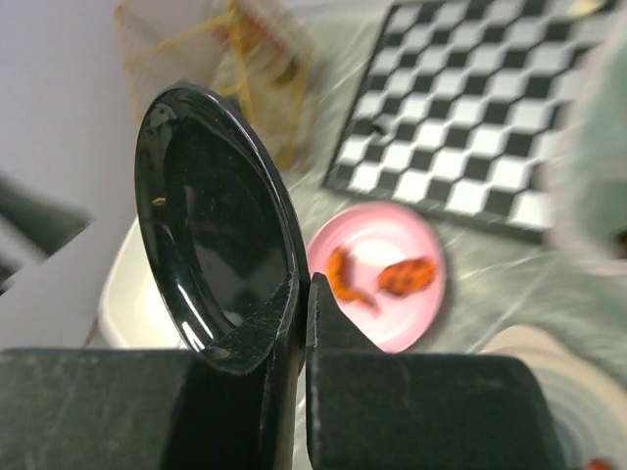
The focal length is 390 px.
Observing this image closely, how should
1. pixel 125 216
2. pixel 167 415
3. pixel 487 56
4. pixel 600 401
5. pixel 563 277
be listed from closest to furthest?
pixel 167 415 → pixel 600 401 → pixel 563 277 → pixel 487 56 → pixel 125 216

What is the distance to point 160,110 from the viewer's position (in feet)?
0.595

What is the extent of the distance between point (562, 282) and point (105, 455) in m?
0.453

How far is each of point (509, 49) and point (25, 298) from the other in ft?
2.927

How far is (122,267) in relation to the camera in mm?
718

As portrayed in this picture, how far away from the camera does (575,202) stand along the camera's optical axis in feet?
0.583

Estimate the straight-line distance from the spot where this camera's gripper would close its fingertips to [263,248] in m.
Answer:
0.036

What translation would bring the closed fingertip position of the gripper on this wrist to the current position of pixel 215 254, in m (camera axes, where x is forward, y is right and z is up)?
(0.059, -0.052, 0.007)

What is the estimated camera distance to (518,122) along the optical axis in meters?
0.438

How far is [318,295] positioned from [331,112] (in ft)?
1.810

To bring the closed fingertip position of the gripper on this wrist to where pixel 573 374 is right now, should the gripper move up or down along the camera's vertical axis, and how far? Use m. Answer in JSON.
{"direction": "down", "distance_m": 0.116}

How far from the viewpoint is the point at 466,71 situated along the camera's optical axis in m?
0.490

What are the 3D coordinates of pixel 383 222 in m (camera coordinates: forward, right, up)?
(0.522, 0.085, 0.014)

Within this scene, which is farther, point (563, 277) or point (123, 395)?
point (563, 277)

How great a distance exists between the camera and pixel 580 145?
0.183 metres

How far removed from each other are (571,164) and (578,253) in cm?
4.3

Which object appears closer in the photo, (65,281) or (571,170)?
(571,170)

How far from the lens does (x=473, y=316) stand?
0.432 m

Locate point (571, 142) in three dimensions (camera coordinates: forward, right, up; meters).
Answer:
(0.183, 0.120, 0.043)

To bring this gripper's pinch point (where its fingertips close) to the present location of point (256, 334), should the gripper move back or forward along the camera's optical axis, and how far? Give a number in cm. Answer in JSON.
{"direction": "back", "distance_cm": 6.3}

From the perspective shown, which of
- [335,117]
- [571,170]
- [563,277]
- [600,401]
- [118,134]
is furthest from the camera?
[118,134]

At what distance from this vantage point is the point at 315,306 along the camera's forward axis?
105 millimetres

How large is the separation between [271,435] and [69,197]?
0.814m

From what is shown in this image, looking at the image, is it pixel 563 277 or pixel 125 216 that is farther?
pixel 125 216

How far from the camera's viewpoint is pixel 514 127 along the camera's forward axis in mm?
439

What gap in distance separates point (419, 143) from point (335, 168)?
0.418 ft

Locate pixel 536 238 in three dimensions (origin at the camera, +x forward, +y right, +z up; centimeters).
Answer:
(40.0, 22.5, -0.6)
